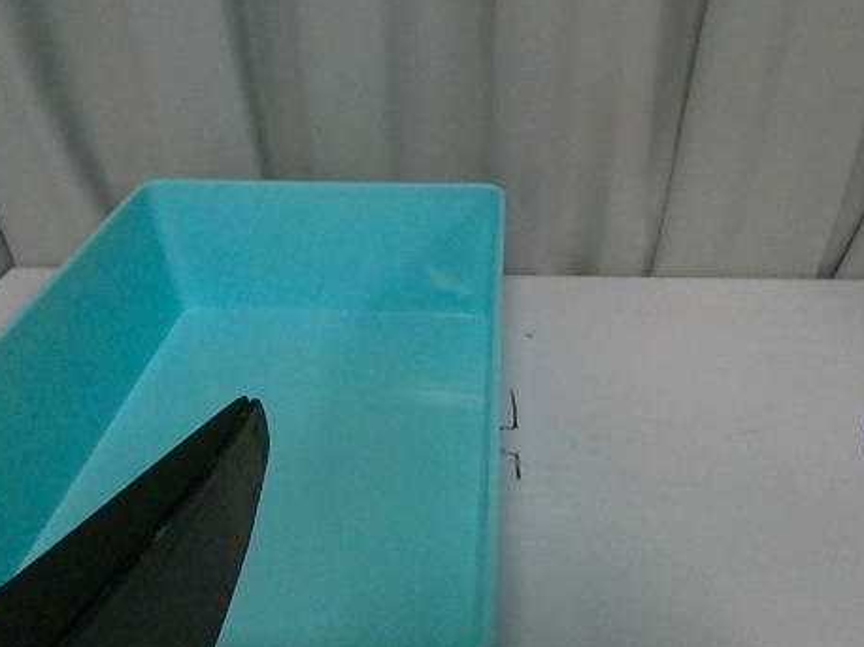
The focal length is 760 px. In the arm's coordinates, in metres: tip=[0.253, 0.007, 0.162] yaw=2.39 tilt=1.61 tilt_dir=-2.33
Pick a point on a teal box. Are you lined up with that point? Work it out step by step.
Teal box: at (495, 348)
Going straight down, the gripper lands: below the picture
Offset right in the picture ≈ -0.001 m
Offset up in the picture ≈ 0.236 m
Picture right, in the arm's axes = (cos(yaw), sin(yaw)) = (cos(2.39), sin(2.39)) = (-0.731, 0.683)
Picture up, in the arm's axes = (-sin(yaw), cos(yaw)) = (-0.683, -0.731)
Move = offset right · picture right + offset up · picture up = -0.001 · (-0.731, 0.683) + 0.236 · (-0.683, -0.731) = (-0.160, -0.173) m
New position = tip + move = (0.253, 0.007) + (-0.160, -0.173) = (0.093, -0.166) m
Length of the move = √((-0.160)² + (-0.173)²) = 0.236 m
Lined up (within 0.02 m)? 0.236 ≥ 0.02, so no
